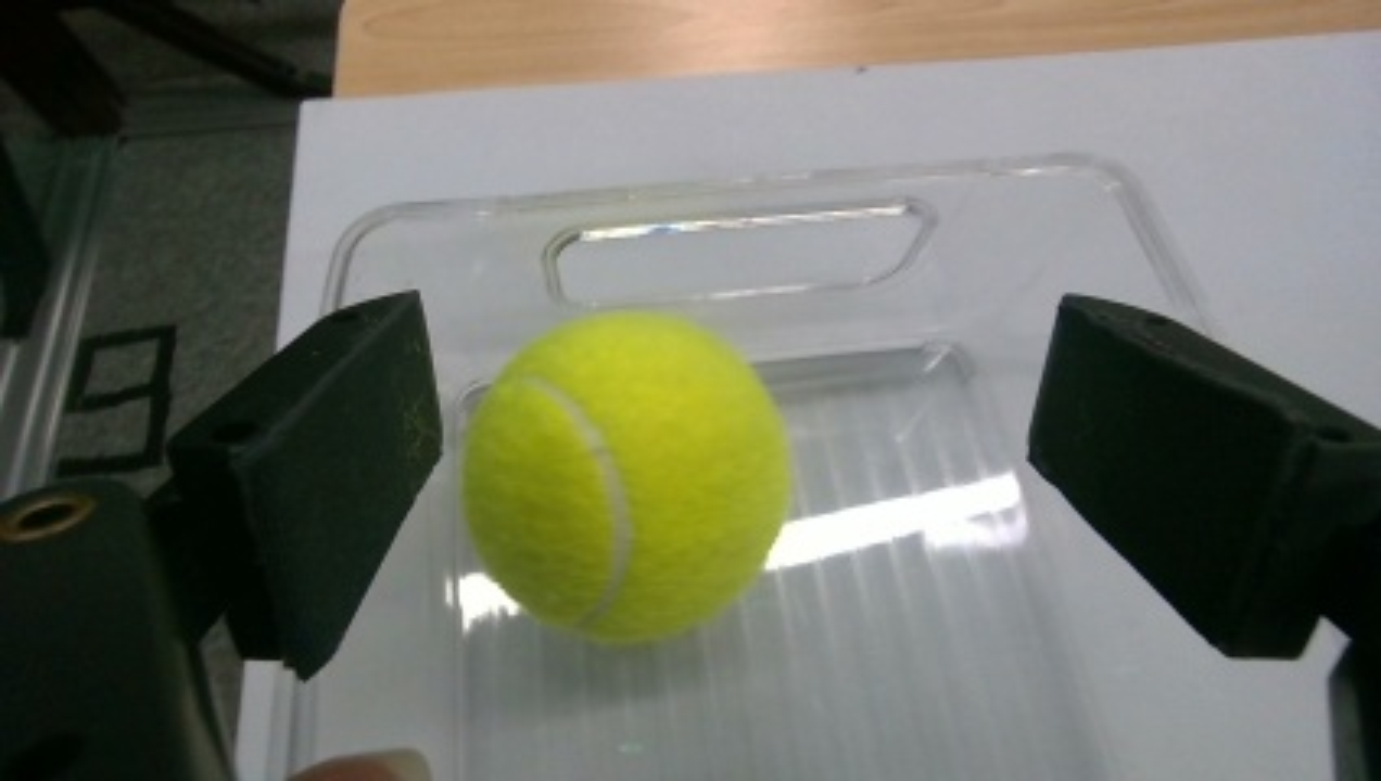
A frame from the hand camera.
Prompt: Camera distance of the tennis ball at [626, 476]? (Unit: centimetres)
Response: about 12.1 cm

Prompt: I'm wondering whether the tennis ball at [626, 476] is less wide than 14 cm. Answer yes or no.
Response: yes

